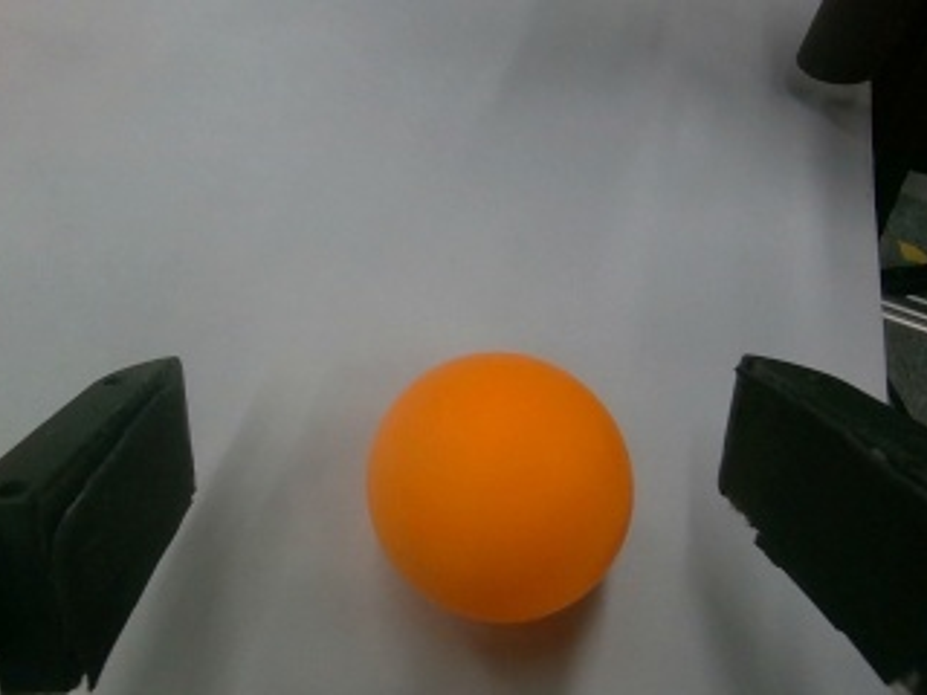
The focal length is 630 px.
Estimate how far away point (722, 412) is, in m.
0.14
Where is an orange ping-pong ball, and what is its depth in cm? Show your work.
Pixel: (499, 485)
Edge pixels: (501, 354), (501, 621)
Span in pixels = 621 − 354 = 267 px
Actual span ≈ 3.8 cm
Distance = focal length × actual span ÷ span in pixels = 630 × 3.8 ÷ 267 = 9.0 cm
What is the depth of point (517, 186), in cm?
17.1
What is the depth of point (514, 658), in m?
0.10
